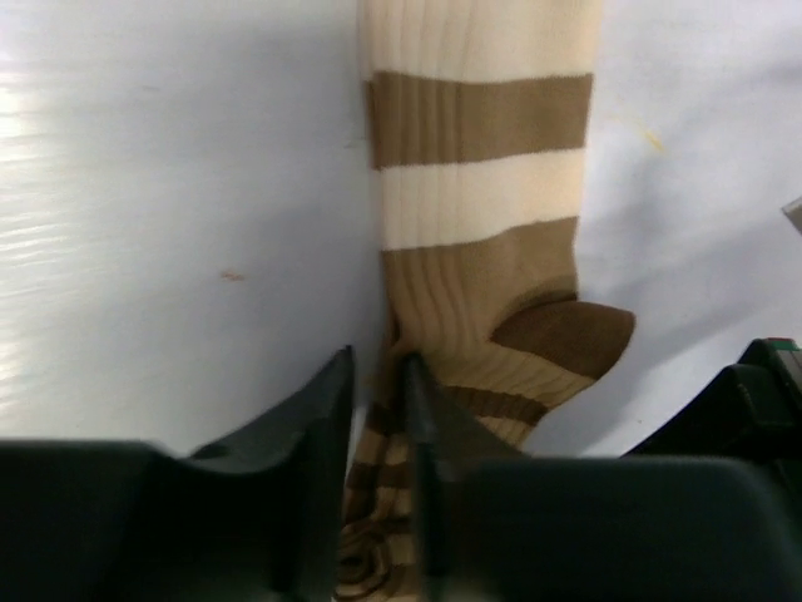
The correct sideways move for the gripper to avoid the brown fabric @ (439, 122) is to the left.
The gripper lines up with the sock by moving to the right.
